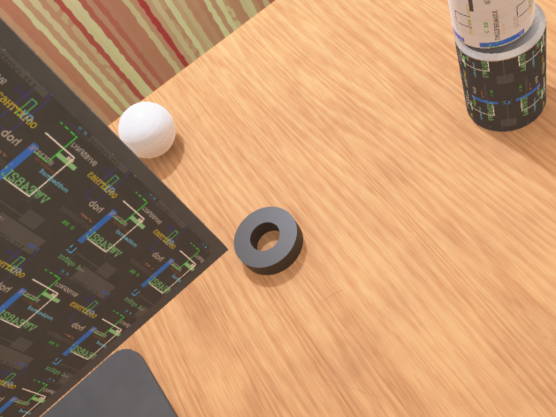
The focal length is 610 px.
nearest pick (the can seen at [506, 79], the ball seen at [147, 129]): the can
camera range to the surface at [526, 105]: 21.8 in
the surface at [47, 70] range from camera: 12.1 in
